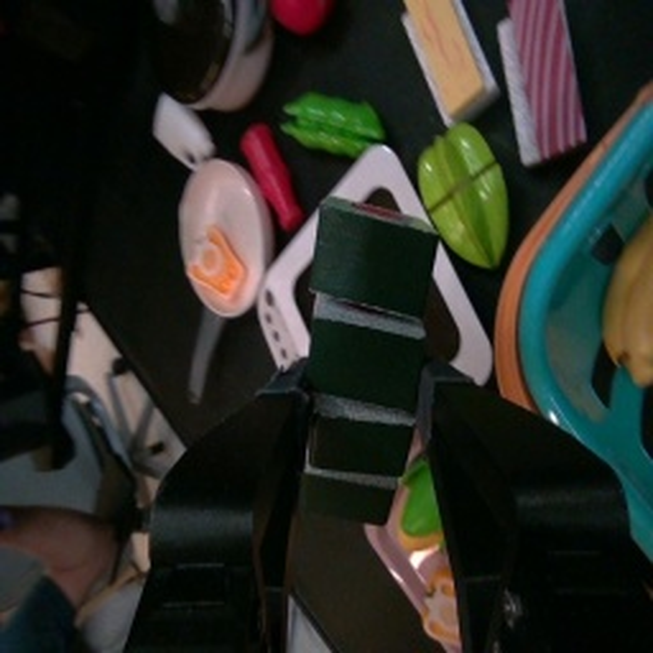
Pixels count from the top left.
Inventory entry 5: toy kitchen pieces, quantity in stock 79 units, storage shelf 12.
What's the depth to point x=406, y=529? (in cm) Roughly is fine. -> 31
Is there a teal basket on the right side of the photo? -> Yes, there is.
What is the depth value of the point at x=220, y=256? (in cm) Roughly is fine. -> 41
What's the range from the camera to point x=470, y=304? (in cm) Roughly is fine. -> 28
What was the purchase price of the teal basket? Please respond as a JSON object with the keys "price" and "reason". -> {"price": null, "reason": "The purchase price cannot be determined from the photo."}
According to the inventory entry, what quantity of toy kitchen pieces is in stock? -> 79 units
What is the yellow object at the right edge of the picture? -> It appears to be a toy bunch of bananas.
